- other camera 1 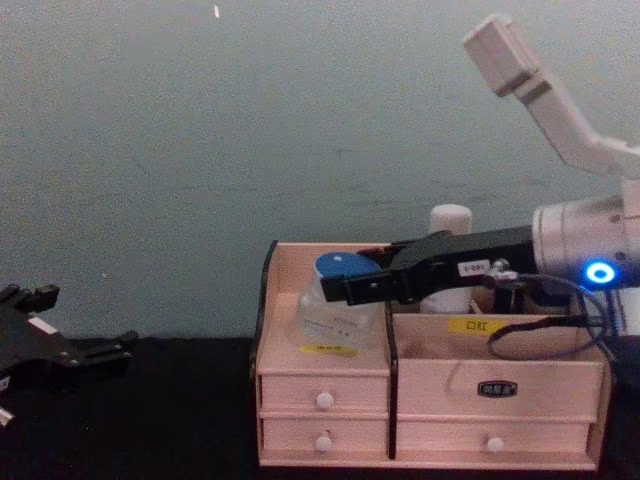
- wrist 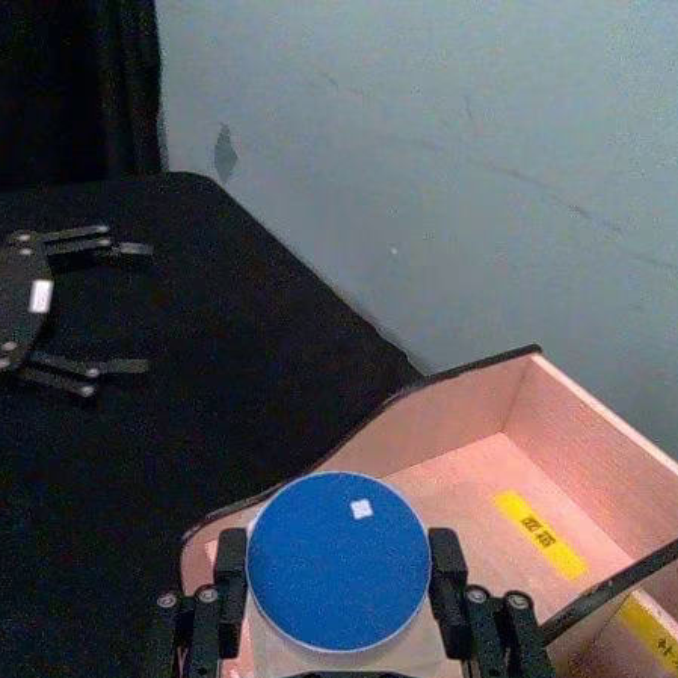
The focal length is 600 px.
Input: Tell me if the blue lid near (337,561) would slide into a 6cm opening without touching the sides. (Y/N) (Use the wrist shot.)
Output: Y.
